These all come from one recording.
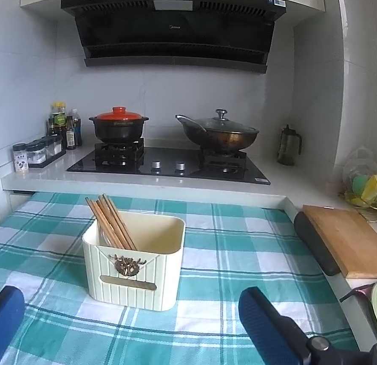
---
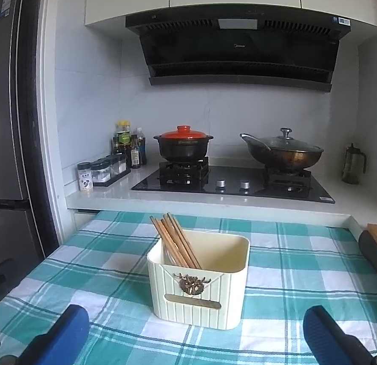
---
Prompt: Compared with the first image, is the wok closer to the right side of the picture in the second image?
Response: yes

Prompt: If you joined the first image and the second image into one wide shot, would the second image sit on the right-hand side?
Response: no

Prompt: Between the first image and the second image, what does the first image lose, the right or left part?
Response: left

